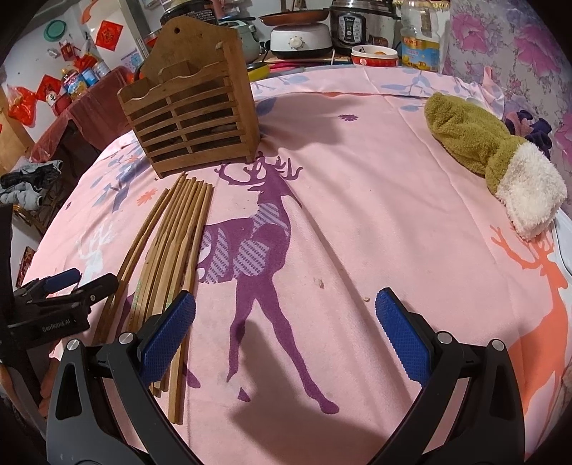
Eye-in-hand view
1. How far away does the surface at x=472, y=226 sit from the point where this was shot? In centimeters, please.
Somewhere near 13.3 centimeters.
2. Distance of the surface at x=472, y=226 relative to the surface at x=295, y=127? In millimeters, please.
Estimated: 229 millimeters.
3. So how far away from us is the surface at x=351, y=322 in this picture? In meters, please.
It's about 0.115 meters away.
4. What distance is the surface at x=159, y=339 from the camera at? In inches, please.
Around 2.7 inches.
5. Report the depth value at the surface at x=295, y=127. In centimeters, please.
I'd say 26.0 centimeters.
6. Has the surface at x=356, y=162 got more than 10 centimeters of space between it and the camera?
yes
